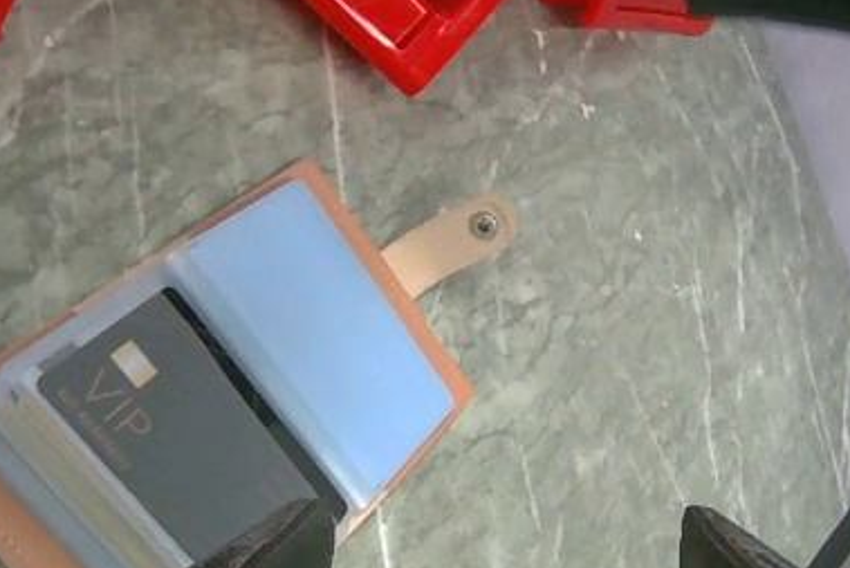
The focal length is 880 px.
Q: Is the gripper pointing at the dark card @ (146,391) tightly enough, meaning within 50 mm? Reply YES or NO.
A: NO
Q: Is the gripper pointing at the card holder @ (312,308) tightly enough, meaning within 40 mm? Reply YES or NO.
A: NO
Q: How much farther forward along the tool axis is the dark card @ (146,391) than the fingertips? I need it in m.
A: About 0.069 m.
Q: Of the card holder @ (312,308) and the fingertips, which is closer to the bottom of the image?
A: The fingertips are nearer the bottom of the image than the card holder @ (312,308).
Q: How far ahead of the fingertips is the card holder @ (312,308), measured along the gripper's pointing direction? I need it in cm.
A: 12.5 cm more.
